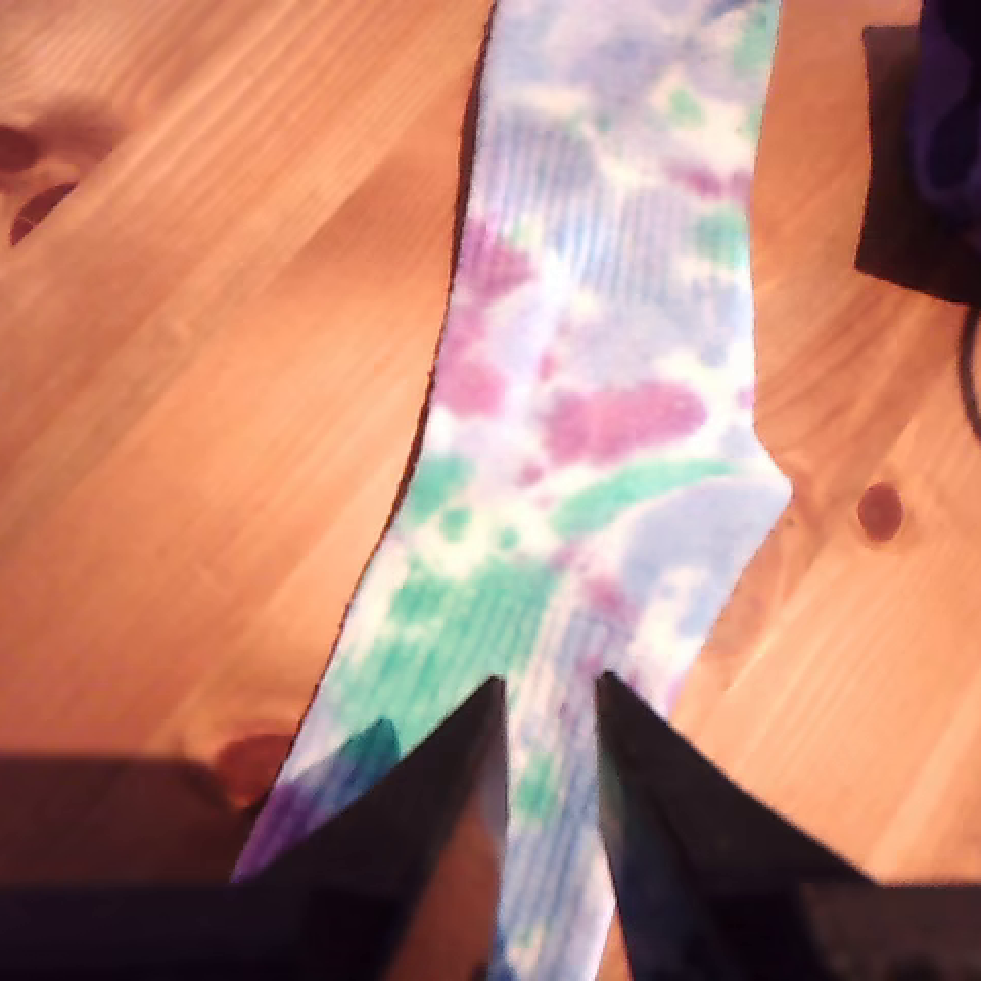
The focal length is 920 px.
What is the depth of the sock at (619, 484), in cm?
19.8
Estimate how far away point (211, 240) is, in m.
0.21
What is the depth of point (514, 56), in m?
0.21
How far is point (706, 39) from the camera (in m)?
0.23
